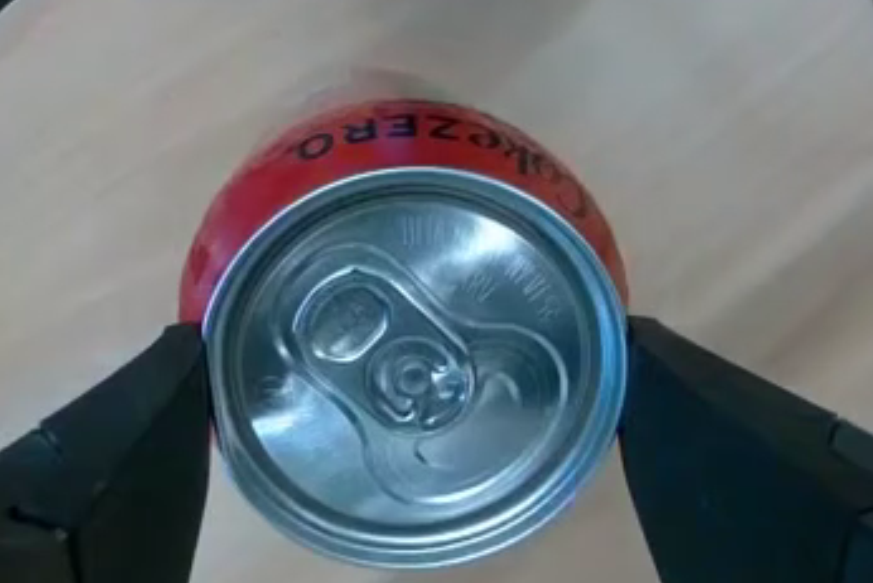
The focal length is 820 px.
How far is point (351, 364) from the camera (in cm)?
10.1
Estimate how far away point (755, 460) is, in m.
0.070
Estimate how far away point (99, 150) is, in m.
0.223
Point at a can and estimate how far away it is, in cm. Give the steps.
Location: (402, 278)
Opposite edges: (402, 99), (402, 566)
Apparent span = 566 - 99 = 467 px
Real span ~ 5.9 cm
Depth = focal length * real span / apparent span = 820 * 5.9 / 467 = 10.4 cm
